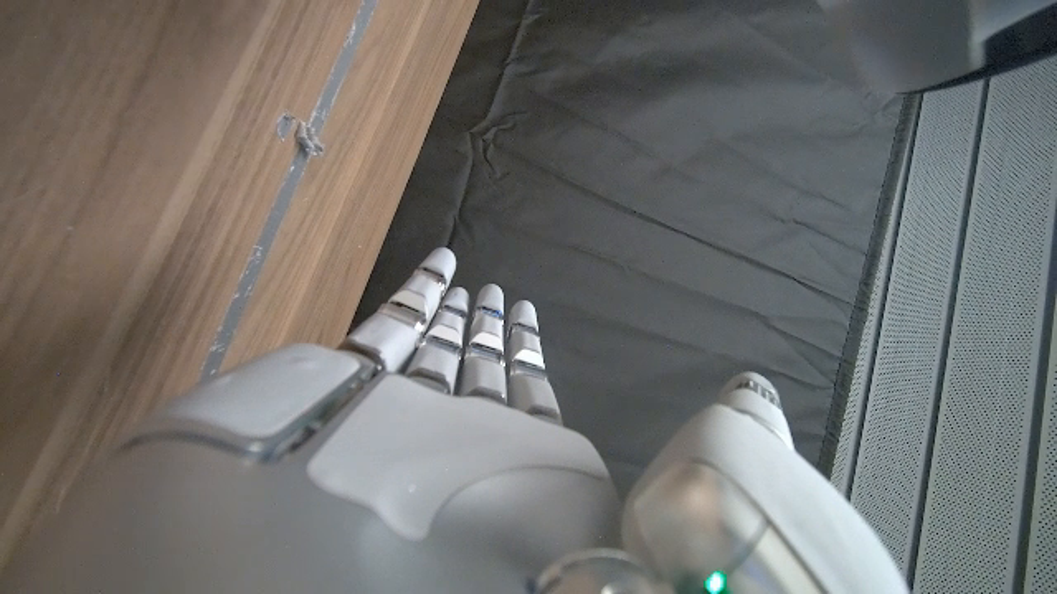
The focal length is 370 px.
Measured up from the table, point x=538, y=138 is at 6 in.
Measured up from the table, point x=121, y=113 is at 0 in.
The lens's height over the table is 6 in.
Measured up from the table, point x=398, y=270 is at 1 in.
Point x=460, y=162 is 2 in above the table.
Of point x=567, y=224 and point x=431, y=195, point x=431, y=195 is lower.
